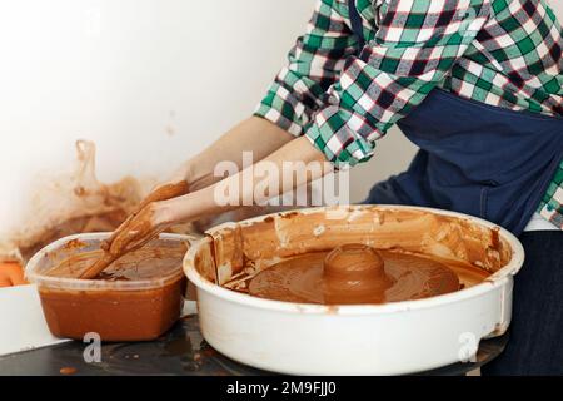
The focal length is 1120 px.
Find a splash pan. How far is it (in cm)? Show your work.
Location: (352, 323)
Opposite edges: (199, 296), (512, 286)
Apparent size = √((512 - 199)² + (296 - 286)²) = 313 px
Real size ≈ 43.2 cm
Distance from the camera = focal length · real size / apparent size = 1120 · 43.2 / 313 = 154.6 cm
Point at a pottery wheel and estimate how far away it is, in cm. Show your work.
Location: (353, 277)
Opposite edges: (250, 282), (456, 275)
Apparent size = √((456 - 250)² + (282 - 275)²) = 206 px
Real size ≈ 31.0 cm
Distance from the camera = focal length · real size / apparent size = 1120 · 31.0 / 206 = 168.5 cm
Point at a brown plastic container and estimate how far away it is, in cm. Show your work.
Location: (109, 296)
Opposite edges: (38, 290), (183, 298)
Apparent size = √((183 - 38)² + (298 - 290)²) = 145 px
Real size ≈ 21.6 cm
Distance from the camera = focal length · real size / apparent size = 1120 · 21.6 / 145 = 166.8 cm
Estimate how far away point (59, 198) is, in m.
2.227
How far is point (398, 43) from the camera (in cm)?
165.4
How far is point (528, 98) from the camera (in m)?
1.764
